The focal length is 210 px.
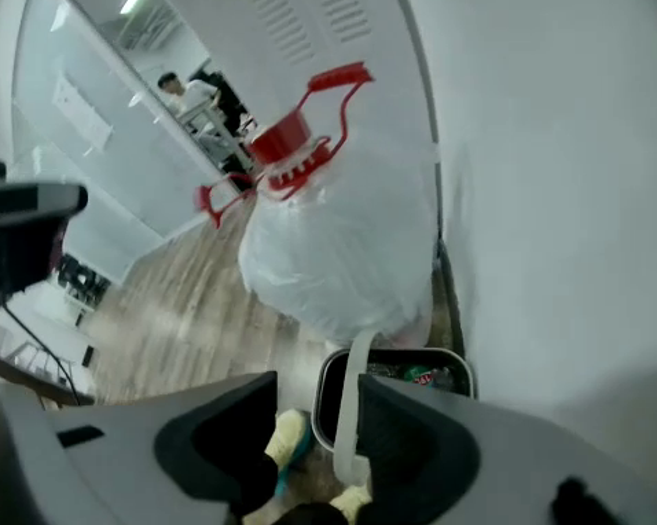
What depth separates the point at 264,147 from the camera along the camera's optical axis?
0.172 metres

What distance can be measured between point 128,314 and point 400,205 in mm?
2251

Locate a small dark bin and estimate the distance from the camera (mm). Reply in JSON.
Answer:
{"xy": [417, 369], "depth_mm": 333}

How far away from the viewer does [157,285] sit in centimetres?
136.7

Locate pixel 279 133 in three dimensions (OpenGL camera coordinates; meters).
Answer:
(-0.041, 0.113, -0.164)

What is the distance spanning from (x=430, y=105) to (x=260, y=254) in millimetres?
342

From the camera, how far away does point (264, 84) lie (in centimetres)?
26.6

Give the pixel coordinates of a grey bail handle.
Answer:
(345,406)

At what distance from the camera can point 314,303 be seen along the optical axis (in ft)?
0.749

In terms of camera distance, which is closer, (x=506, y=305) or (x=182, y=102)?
(x=506, y=305)

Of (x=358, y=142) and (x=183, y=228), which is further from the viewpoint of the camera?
(x=183, y=228)

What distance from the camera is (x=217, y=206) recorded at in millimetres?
1528

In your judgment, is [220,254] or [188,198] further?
[188,198]

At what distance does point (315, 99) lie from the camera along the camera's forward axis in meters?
0.285

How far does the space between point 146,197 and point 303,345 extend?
1.930 metres

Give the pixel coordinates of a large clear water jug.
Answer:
[340, 245]

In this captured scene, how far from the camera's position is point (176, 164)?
1198mm

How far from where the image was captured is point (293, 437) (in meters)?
0.394

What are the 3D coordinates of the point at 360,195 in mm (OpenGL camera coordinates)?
(31, 64, -194)

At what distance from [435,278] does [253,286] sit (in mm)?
480
